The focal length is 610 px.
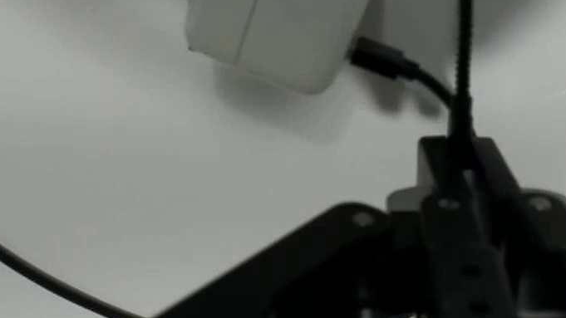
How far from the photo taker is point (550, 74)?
179mm

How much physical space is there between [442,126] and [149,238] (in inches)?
4.57

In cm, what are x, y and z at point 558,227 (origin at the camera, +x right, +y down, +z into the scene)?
(5.3, 1.4, 11.4)

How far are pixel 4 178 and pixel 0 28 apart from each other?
5.7cm

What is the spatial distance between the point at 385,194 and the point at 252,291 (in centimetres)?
11.5

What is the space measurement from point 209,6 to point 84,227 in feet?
0.37

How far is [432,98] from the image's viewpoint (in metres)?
0.19

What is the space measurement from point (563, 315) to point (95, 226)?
0.596 feet

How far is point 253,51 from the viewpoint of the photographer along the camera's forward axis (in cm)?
16.7

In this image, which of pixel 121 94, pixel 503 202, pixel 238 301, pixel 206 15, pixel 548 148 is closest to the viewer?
pixel 238 301

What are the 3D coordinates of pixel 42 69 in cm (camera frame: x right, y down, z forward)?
(-8.0, -3.1, 21.5)

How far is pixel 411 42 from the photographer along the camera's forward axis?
184 millimetres

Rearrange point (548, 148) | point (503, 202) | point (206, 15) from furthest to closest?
1. point (548, 148)
2. point (206, 15)
3. point (503, 202)

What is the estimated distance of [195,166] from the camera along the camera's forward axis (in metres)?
0.22

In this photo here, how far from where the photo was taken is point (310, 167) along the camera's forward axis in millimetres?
210

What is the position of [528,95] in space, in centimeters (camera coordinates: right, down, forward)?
(7.7, -2.0, 18.3)

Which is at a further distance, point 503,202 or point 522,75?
point 522,75

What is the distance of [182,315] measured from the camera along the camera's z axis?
0.318ft

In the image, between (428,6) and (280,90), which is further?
(280,90)

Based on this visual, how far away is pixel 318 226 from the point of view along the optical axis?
11.9 cm

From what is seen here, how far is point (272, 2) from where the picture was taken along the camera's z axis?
16.0 centimetres

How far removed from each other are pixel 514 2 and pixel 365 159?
0.229 feet
